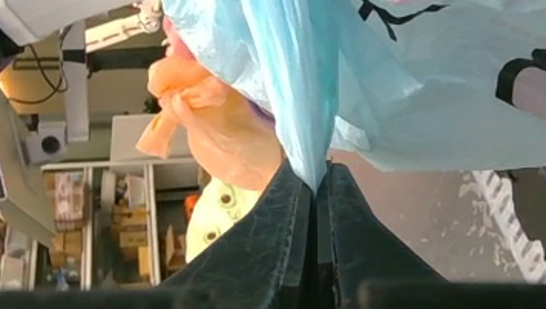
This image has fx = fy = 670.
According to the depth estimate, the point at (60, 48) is eighty-six centimetres from the camera.
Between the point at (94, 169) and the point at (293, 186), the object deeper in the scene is the point at (94, 169).
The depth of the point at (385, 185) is sixty-two centimetres.
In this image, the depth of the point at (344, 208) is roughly eleven centimetres.
